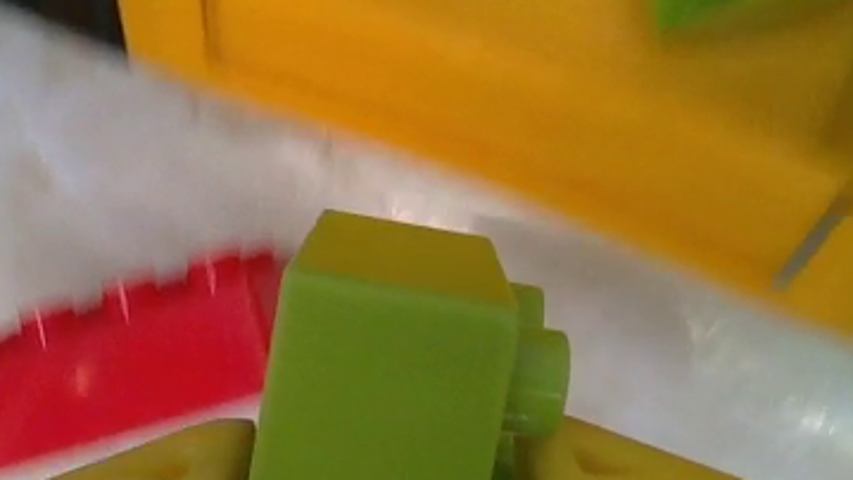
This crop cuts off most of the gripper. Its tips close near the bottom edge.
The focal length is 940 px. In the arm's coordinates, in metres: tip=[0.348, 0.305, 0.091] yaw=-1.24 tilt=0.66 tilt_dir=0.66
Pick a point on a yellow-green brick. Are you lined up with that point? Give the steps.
Yellow-green brick: at (374, 447)
Going straight down, the gripper lands at: (379, 465)
Offset right in the picture ≈ 0.005 m
Offset up in the picture ≈ 0.005 m
Picture right, in the arm's axes = (cos(yaw), sin(yaw)) = (cos(-1.24), sin(-1.24)) = (0.325, -0.946)
Picture up, in the arm's axes = (-sin(yaw), cos(yaw)) = (0.946, 0.325)
Move = offset right * picture right + offset up * picture up = 0.005 * (0.325, -0.946) + 0.005 * (0.946, 0.325) = (0.006, -0.003) m
New position = tip + move = (0.348, 0.305) + (0.006, -0.003) = (0.354, 0.302) m
Length of the move = sqrt(0.006^2 + (-0.003)^2) = 0.007 m
Lined up (within 0.02 m)? 0.007 < 0.02, so yes
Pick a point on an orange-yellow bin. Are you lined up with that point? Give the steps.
Orange-yellow bin: at (326, 20)
Going straight down, the gripper lands at: (379, 465)
Offset right in the picture ≈ -0.014 m
Offset up in the picture ≈ 0.055 m
Picture right, in the arm's axes = (cos(yaw), sin(yaw)) = (cos(-1.24), sin(-1.24)) = (0.325, -0.946)
Picture up, in the arm's axes = (-sin(yaw), cos(yaw)) = (0.946, 0.325)
Move = offset right * picture right + offset up * picture up = -0.014 * (0.325, -0.946) + 0.055 * (0.946, 0.325) = (0.047, 0.031) m
New position = tip + move = (0.348, 0.305) + (0.047, 0.031) = (0.395, 0.336) m
Length of the move = sqrt(0.047^2 + 0.031^2) = 0.056 m
Lined up (within 0.02 m)? 0.056 >= 0.02, so no
